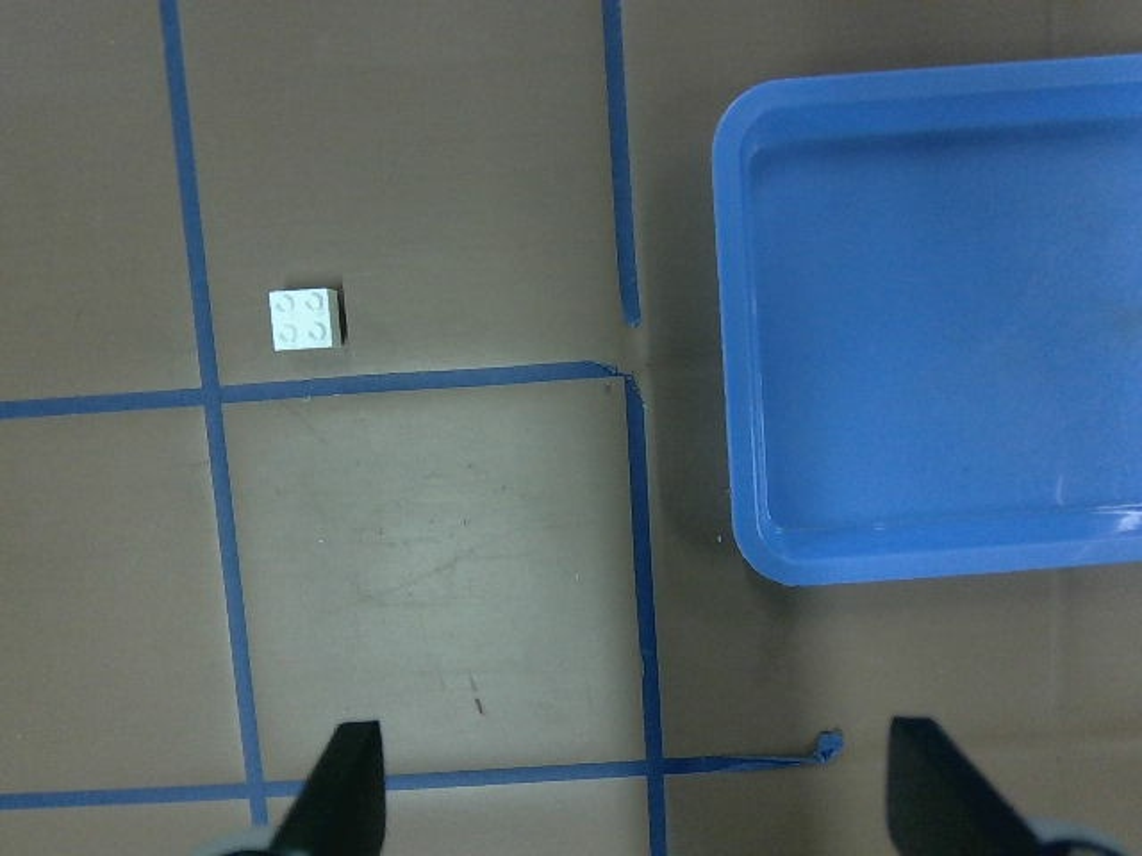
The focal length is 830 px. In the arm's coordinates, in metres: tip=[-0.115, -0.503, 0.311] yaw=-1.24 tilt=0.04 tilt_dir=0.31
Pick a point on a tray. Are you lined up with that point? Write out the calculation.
Tray: pixel (930, 230)
Spot straight below the gripper: (601, 492)
Gap right in the image: about 0.184 m
Gap up in the image: about 0.143 m
Image right, in the arm's axes = (cos(yaw), sin(yaw)) = (cos(-1.24), sin(-1.24)) = (0.325, -0.946)
Image up, in the arm's axes = (-sin(yaw), cos(yaw)) = (0.946, 0.325)
Move = gap right * image right + gap up * image up = 0.184 * (0.325, -0.946) + 0.143 * (0.946, 0.325) = (0.195, -0.128) m
Goal = tip + move = (-0.115, -0.503) + (0.195, -0.128) = (0.080, -0.631) m
Length of the move = sqrt(0.195^2 + (-0.128)^2) = 0.233 m
Lined up (within 0.02 m)? 0.233 >= 0.02, so no
